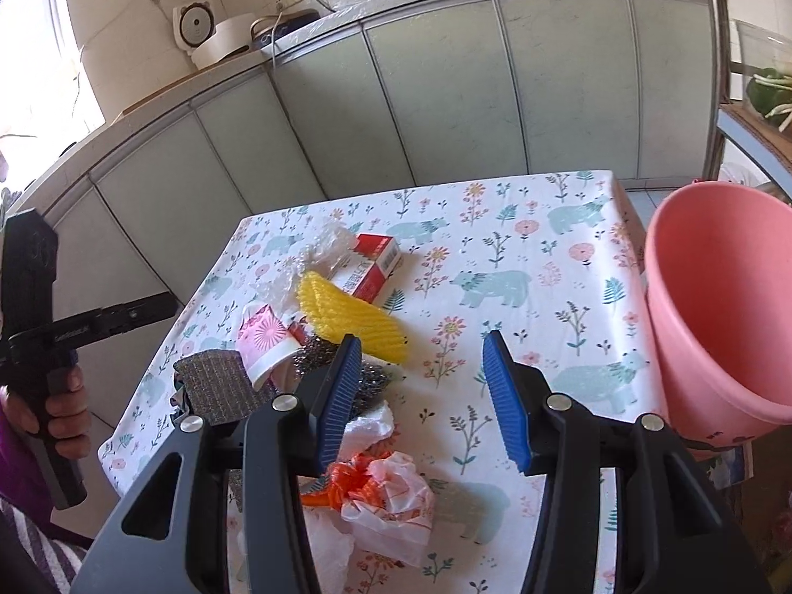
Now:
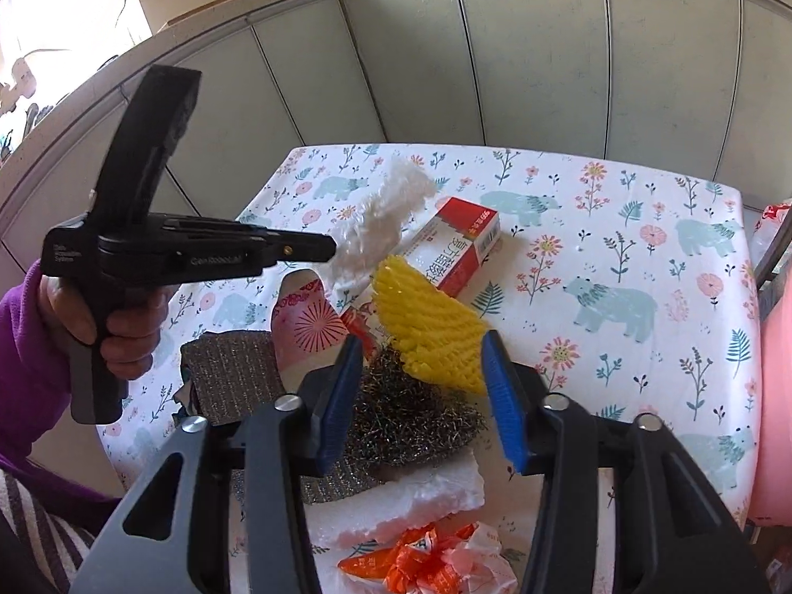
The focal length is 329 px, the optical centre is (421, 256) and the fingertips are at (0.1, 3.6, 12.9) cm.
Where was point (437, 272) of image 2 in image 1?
[350, 286]
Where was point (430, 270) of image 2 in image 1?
[345, 286]
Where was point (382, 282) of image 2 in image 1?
[310, 297]
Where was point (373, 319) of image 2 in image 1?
[308, 326]
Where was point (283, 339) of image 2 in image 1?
[246, 349]
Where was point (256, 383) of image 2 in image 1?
[231, 383]
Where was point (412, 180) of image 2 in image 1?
[339, 235]
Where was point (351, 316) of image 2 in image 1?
[294, 327]
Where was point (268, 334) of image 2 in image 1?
[236, 351]
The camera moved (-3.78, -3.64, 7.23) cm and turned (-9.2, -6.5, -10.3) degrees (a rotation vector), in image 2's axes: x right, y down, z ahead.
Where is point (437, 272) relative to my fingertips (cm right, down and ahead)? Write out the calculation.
Same point in image 1: (350, 286)
Lens distortion: small
Without the rotation = (350, 286) rotated by (9.2, 6.5, 10.3) degrees = (389, 224)
Shift in x = 389 - 437 = -48 px
Pixels from centre = 389 - 421 = -32 px
Depth = (focal length · move right - pixels from centre · move ahead) / shift = (329 · (-3.78) - (-32) · 7.23) / (-48) = (-1243.62 - (-231.36)) / (-48) = -1012.26 / (-48) = 21.1 cm
Right of the camera = (x - centre x) · depth / focal length = (437 - 421) · 21.1 / 329 = 1.0 cm
Down from the camera = (y - centre y) · depth / focal length = (272 - 256) · 21.1 / 329 = 1.0 cm
From the fingertips = (right, down, depth) - fingertips = (1.0, 1.0, 21.1) - (0.1, 3.6, 12.9) = (0.9, -2.6, 8.2) cm
Between the fingers? no
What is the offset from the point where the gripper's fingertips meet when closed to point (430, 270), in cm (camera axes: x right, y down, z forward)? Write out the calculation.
Same point in image 1: (345, 286)
Lens distortion: small
Without the rotation = (345, 286) rotated by (9.2, 6.5, 10.3) degrees = (384, 223)
Shift in y = 223 - 270 = -47 px
Pixels from centre = 223 - 256 = -33 px
Depth = (focal length · move down - pixels from centre · move ahead) / shift = (329 · (-3.64) - (-33) · 7.23) / (-47) = (-1197.56 - (-238.59)) / (-47) = -958.97 / (-47) = 20.4 cm
Right of the camera = (x - centre x) · depth / focal length = (430 - 421) · 20.4 / 329 = 0.6 cm
Down from the camera = (y - centre y) · depth / focal length = (270 - 256) · 20.4 / 329 = 0.9 cm
From the fingertips = (right, down, depth) - fingertips = (0.6, 0.9, 20.4) - (0.1, 3.6, 12.9) = (0.5, -2.7, 7.5) cm
Between the fingers? no
